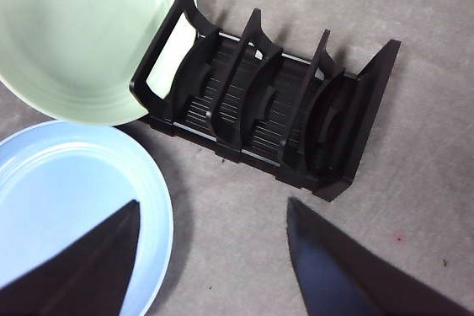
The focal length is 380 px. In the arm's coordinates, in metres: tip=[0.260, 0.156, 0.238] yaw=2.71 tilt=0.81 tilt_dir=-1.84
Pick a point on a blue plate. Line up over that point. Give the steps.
Blue plate: pixel (44, 214)
Where the gripper would land: (250, 262)
Error right in the picture ≈ -0.184 m
Error up in the picture ≈ 0.040 m
Picture right, in the arm's axes = (cos(yaw), sin(yaw)) = (cos(2.71), sin(2.71)) = (-0.908, 0.418)
Picture up, in the arm's axes = (-sin(yaw), cos(yaw)) = (-0.418, -0.908)
Move = error right × picture right + error up × picture up = -0.184 × (-0.908, 0.418) + 0.040 × (-0.418, -0.908) = (0.150, -0.113) m
Goal = tip + move = (0.260, 0.156) + (0.150, -0.113) = (0.410, 0.043) m
Distance to move = √(0.150² + (-0.113)²) = 0.188 m
Lined up before the move (within 0.02 m)? 0.188 ≥ 0.02, so no
